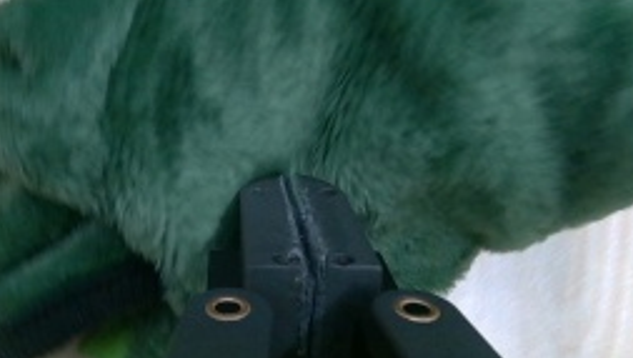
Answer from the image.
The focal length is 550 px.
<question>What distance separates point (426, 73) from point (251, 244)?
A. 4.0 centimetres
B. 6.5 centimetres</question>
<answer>A.</answer>
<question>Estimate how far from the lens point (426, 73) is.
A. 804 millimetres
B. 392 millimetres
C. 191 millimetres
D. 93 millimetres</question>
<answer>D.</answer>
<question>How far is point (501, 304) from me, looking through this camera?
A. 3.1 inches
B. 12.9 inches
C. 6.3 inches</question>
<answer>C.</answer>
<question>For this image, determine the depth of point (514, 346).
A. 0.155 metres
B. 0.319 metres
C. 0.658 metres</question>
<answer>A.</answer>
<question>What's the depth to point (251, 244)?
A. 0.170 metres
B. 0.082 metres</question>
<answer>B.</answer>
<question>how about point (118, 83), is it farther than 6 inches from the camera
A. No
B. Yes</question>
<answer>A.</answer>
